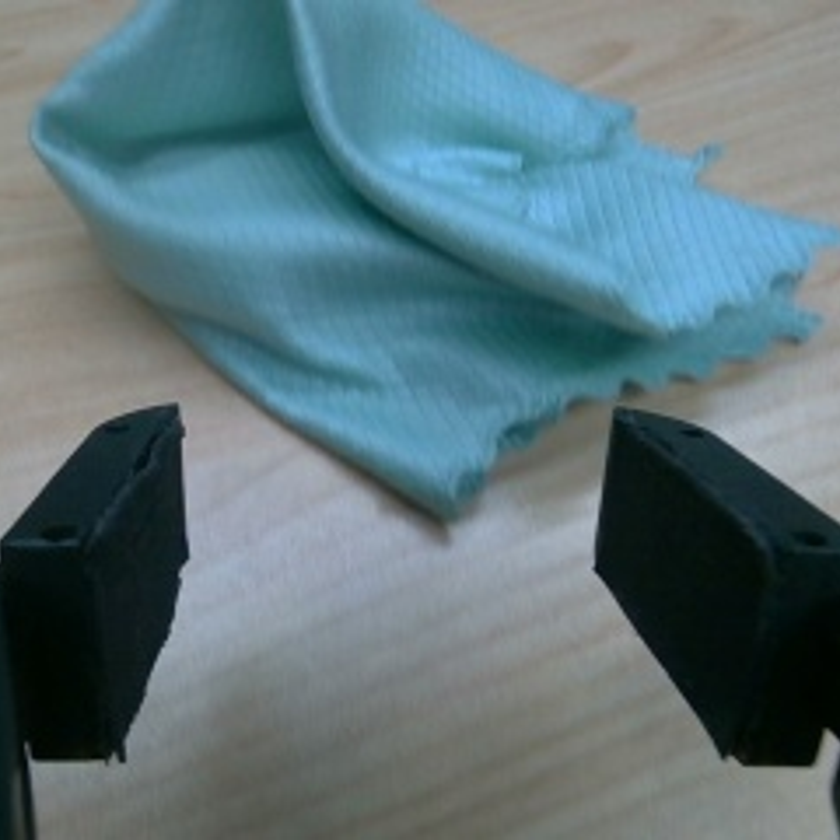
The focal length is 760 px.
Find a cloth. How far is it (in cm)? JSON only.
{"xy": [397, 218], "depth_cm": 14.4}
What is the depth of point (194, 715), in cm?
12.1
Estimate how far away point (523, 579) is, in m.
0.13
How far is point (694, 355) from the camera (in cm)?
15.5
